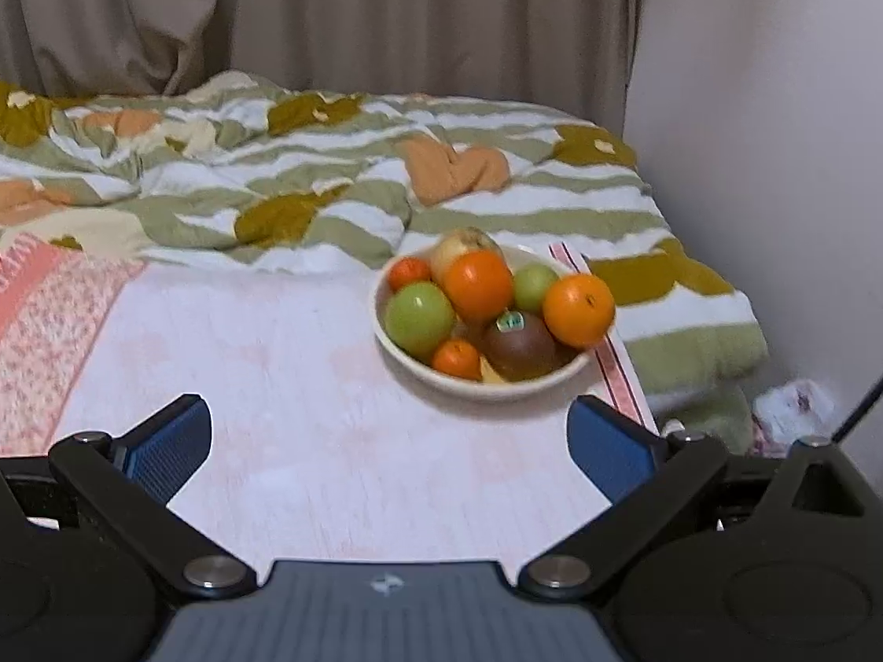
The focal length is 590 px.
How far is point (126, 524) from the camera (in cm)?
6.6
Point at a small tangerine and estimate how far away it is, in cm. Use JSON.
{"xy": [456, 359], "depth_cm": 44.0}
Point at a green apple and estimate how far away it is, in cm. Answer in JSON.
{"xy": [418, 318], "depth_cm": 44.4}
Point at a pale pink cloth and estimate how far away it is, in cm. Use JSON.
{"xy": [299, 393], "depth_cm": 45.4}
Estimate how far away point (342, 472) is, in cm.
39.3
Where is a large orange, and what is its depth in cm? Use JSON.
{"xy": [480, 287], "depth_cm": 45.4}
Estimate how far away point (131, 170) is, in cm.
109.8
